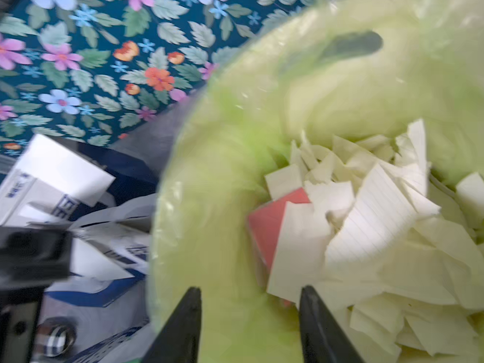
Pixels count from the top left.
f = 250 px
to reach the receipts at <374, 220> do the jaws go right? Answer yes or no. Yes
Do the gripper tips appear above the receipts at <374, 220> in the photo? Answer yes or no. No
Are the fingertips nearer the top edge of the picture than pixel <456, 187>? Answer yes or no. No
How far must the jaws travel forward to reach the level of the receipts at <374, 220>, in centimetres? About 12.9 centimetres
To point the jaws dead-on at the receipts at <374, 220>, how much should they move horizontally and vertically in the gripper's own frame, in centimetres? Right 12.7 centimetres; down 6.8 centimetres
